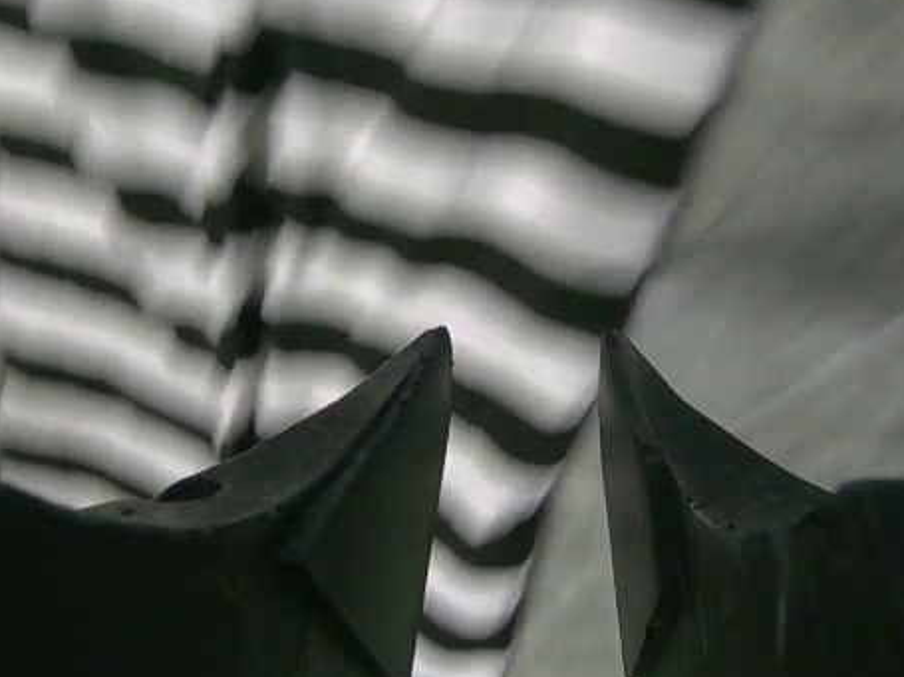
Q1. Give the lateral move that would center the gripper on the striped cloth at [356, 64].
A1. Left 4.2 cm

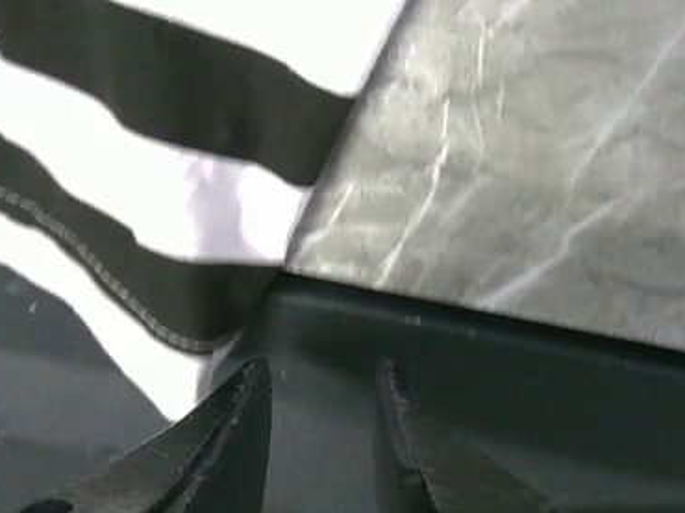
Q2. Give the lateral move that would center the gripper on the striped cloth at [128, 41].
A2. Left 3.2 cm

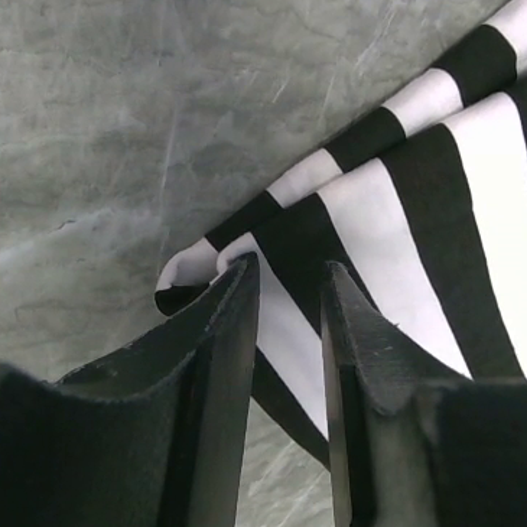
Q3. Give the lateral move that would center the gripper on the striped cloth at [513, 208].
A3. Right 6.9 cm

